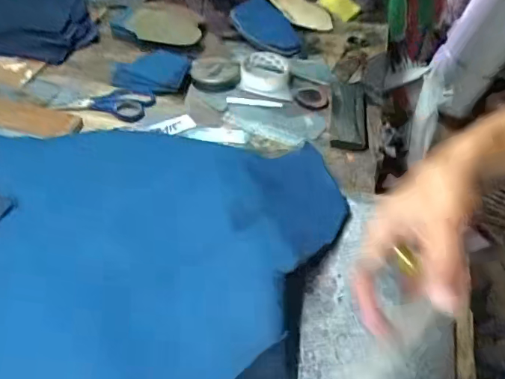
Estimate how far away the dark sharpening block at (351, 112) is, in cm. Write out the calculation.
Opposite edges: (349, 83), (349, 151)
Physical size across the view ≈ 10.8 cm
Size in the image = 151 − 83 = 68 px
Focal length ≈ 450 px
Distance = focal length × physical size / size in the image = 450 × 10.8 / 68 = 71.5 cm
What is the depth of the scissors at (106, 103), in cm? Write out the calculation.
Opposite edges: (58, 107), (155, 97)
Physical size across the view ≈ 15.1 cm
Size in the image = √((155 − 58)² + (107 − 97)²) = 98 px
Distance = focal length × physical size / size in the image = 450 × 15.1 / 98 = 69.3 cm
